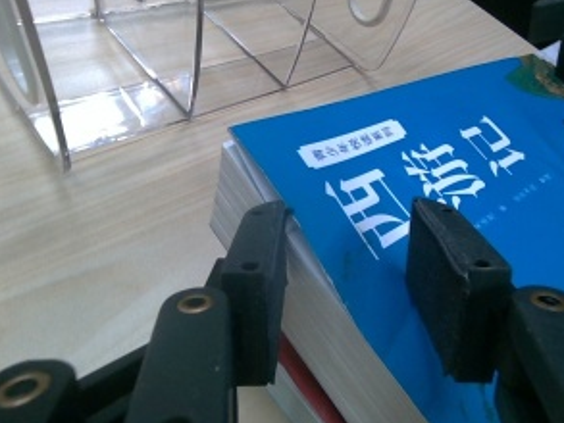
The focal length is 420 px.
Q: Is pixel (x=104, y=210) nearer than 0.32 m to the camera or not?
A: yes
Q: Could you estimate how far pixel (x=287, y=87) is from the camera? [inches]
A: 12.1 in
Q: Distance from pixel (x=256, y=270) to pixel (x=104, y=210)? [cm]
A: 16.4 cm
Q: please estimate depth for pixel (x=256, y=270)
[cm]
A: 7.4 cm
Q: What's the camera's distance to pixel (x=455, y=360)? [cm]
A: 7.1 cm
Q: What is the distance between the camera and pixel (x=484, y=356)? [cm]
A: 7.0 cm
